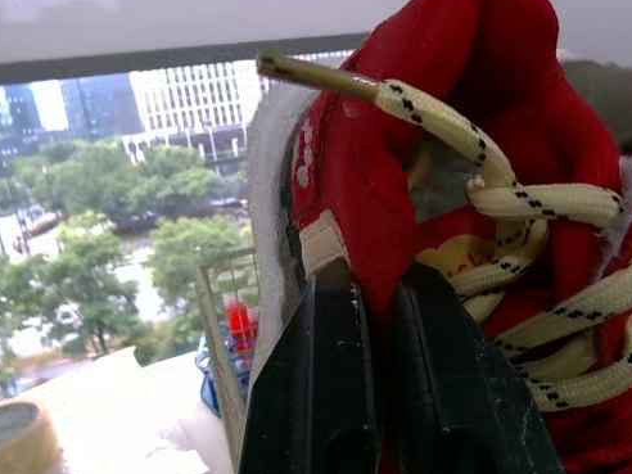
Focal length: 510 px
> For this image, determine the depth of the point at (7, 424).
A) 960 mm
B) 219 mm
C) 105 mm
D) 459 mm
D) 459 mm
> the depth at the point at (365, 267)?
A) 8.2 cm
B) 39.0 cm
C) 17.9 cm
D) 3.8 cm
A) 8.2 cm
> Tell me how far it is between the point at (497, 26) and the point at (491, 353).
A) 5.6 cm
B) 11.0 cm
A) 5.6 cm
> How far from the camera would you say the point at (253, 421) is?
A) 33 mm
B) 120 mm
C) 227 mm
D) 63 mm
D) 63 mm
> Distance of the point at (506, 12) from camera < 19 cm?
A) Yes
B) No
A) Yes
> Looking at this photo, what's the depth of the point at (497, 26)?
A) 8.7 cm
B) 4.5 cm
A) 8.7 cm
